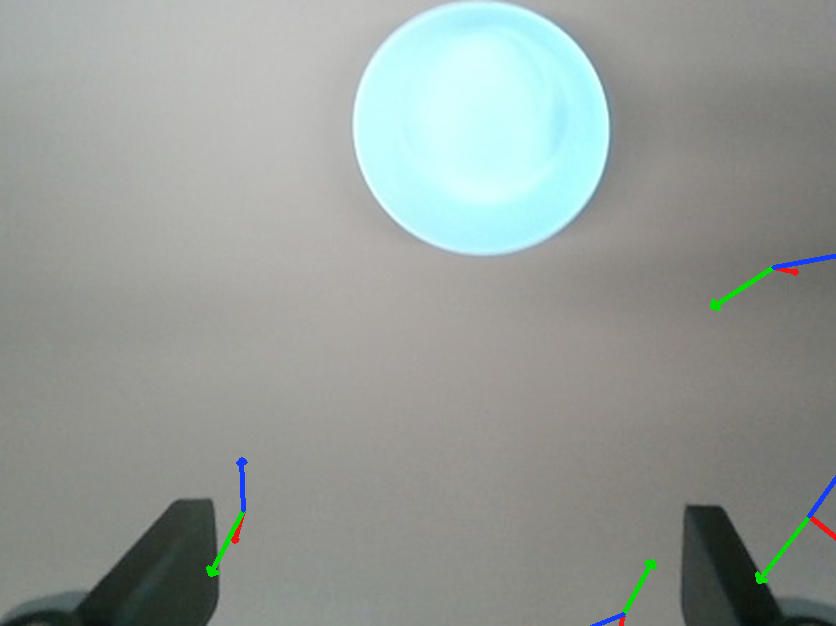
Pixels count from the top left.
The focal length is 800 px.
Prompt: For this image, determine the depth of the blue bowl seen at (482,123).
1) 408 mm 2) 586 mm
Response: 1

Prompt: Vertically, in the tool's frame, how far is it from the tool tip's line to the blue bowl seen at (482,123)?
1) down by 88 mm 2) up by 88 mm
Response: 2

